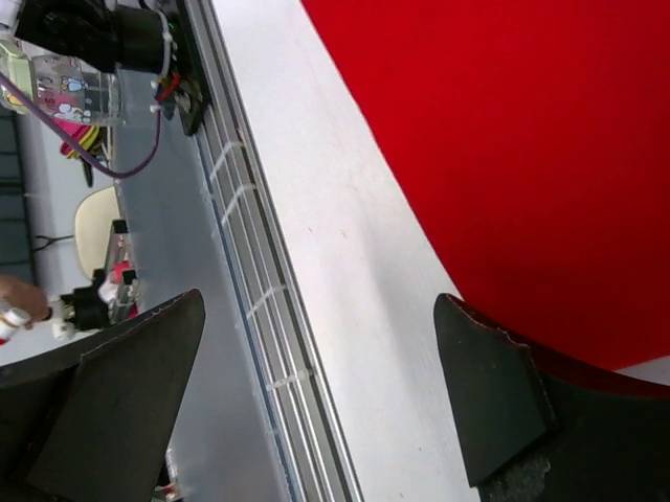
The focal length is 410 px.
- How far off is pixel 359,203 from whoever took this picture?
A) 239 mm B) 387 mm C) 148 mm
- A
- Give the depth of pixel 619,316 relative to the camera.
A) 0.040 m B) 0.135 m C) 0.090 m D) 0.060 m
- B
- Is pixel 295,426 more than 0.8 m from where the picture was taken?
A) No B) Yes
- A
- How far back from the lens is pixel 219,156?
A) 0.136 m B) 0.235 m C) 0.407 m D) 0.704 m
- C
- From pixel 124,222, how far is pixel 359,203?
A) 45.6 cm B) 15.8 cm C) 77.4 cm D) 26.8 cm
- C
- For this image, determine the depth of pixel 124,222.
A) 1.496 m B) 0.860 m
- B
